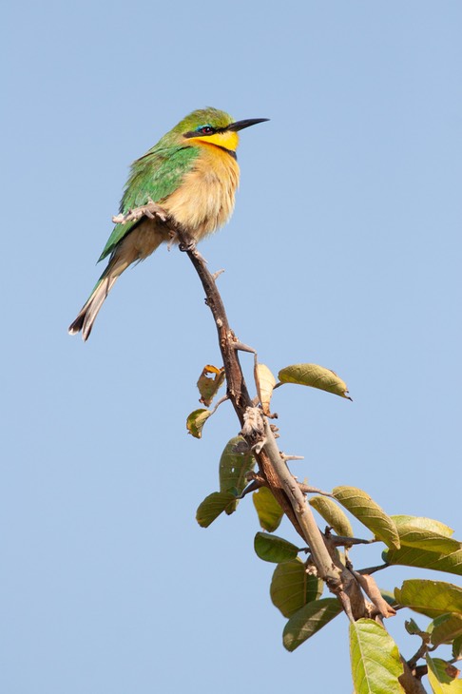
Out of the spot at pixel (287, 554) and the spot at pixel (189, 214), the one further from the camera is the spot at pixel (189, 214).
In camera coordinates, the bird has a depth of 52.5 cm.
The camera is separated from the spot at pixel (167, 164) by 54.2 cm.
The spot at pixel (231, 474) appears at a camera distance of 32.1 cm.
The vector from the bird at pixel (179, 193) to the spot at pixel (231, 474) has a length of 22.8 cm.
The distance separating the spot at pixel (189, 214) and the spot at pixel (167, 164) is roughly 3.5 cm.
